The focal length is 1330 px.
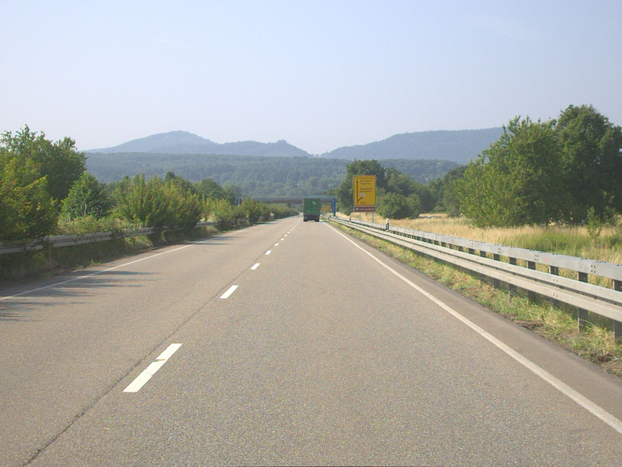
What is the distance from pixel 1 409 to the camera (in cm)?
1005

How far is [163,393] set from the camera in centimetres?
1101

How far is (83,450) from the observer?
8.43 m

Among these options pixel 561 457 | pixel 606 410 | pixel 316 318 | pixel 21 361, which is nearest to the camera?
pixel 561 457

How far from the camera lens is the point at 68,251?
37034 millimetres

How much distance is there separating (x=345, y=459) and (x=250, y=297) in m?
14.9

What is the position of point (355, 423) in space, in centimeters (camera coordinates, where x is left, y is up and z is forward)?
(-32, -136, 963)

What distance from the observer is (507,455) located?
8578 mm

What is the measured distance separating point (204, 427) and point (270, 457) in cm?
126

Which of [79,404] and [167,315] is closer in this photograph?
[79,404]

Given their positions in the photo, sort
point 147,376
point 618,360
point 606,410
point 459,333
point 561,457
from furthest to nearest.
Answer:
point 459,333 → point 618,360 → point 147,376 → point 606,410 → point 561,457

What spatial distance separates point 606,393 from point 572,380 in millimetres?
898

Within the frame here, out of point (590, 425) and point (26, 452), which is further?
point (590, 425)

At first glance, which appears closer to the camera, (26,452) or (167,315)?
(26,452)

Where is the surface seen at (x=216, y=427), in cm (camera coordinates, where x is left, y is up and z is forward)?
(67, -136, 942)

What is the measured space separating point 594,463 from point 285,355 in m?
6.21

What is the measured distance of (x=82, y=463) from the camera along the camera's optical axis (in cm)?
801

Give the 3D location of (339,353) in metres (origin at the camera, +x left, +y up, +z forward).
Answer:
(-0.31, -1.28, 14.30)

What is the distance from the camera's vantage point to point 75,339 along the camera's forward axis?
605 inches

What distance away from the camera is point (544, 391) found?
11.4 meters

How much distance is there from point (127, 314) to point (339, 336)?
3.83 m

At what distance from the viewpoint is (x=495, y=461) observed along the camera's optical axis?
27.3 feet

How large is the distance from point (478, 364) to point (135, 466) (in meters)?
6.15
